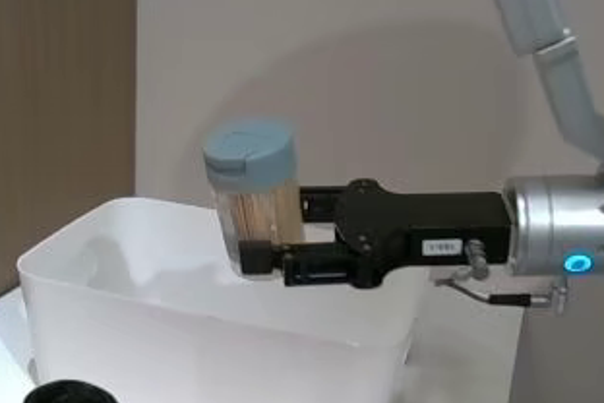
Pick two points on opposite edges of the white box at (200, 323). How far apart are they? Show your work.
Physical size ≈ 27.6 cm
Opposite edges: (19, 271), (395, 380)
Size in pixels = √((395 - 19)² + (380 - 271)²) = 391 px
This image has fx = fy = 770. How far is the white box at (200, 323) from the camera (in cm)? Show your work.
Distance = focal length · physical size / size in pixels = 770 · 27.6 / 391 = 54.4 cm
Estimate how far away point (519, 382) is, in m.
0.899
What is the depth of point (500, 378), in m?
0.688
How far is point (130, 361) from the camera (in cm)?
55.3
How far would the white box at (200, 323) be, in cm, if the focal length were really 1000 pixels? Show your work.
Distance = focal length · physical size / size in pixels = 1000 · 27.6 / 391 = 70.6 cm
